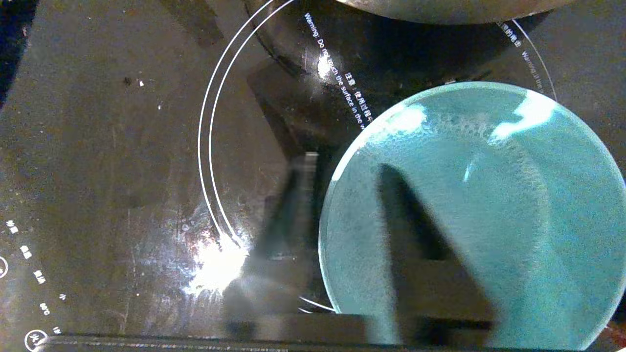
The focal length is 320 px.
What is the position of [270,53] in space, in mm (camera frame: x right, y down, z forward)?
(-25, -72, 185)

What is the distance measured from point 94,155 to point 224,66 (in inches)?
3.65

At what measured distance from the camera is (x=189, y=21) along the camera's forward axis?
0.192m

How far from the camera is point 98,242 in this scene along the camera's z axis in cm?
18.2

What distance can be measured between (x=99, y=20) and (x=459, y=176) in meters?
0.224

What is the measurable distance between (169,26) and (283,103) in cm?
8.4

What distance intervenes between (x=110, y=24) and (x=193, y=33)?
4.9cm

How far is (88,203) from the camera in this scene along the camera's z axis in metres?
0.184

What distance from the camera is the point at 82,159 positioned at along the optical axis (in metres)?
0.186

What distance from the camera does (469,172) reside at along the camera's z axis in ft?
0.542

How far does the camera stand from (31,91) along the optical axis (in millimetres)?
188

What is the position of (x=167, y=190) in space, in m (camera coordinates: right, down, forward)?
(-0.084, 0.008, 0.185)

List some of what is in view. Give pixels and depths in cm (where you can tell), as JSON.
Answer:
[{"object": "black cooktop", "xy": [122, 171], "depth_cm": 18.4}, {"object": "light blue bowl", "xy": [489, 210]}]

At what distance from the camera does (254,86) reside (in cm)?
18.5

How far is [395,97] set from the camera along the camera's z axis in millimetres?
185
